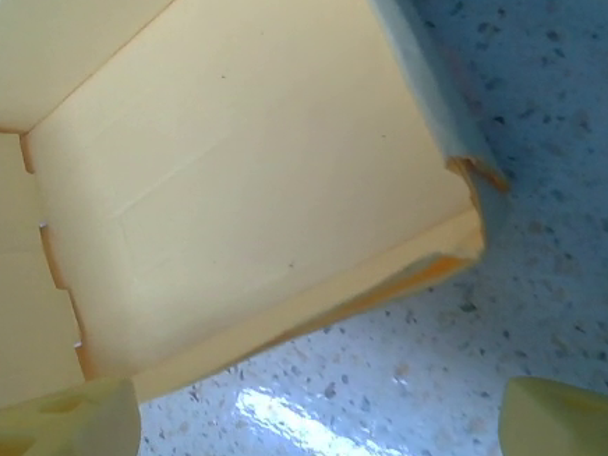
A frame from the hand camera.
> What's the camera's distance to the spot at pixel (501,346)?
0.120 m
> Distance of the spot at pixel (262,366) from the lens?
0.152 m
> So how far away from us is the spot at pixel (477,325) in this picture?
0.123 m
